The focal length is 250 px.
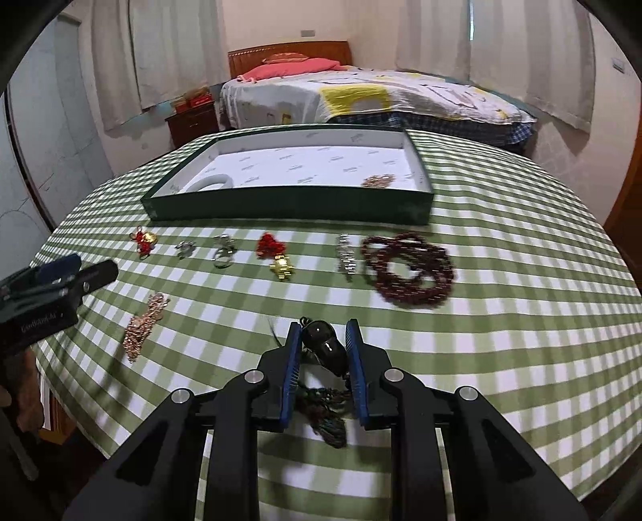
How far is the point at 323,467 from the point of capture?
0.305 ft

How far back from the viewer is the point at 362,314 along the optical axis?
155 millimetres

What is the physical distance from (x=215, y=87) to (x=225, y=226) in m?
2.44

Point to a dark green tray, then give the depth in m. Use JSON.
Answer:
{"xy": [288, 209], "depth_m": 0.221}

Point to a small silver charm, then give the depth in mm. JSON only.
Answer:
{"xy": [185, 248], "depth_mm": 209}

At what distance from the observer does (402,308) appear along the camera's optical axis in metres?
0.15

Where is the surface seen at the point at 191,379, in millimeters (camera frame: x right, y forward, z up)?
(-84, 128, -70)

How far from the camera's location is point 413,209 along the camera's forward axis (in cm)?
19.8

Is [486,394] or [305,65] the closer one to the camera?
[486,394]

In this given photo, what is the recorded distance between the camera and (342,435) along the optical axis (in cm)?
10.2

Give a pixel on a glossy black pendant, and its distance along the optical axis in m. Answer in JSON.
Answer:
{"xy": [326, 345], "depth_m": 0.114}

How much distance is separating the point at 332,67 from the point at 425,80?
3.522 ft

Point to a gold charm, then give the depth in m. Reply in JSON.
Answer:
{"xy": [279, 260], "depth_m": 0.185}

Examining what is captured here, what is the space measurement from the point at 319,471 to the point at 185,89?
264.8cm

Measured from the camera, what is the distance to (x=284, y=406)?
6.9 cm

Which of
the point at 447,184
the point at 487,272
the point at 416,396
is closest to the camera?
the point at 416,396

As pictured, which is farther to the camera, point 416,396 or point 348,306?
point 348,306

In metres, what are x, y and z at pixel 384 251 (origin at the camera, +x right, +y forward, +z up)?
(0.045, 0.180, 0.013)

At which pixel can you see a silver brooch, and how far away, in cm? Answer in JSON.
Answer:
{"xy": [345, 255], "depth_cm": 18.4}

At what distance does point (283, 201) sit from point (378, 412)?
0.19 meters

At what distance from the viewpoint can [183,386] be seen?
0.12 metres

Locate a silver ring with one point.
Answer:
(224, 250)

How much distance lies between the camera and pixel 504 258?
6.97 inches
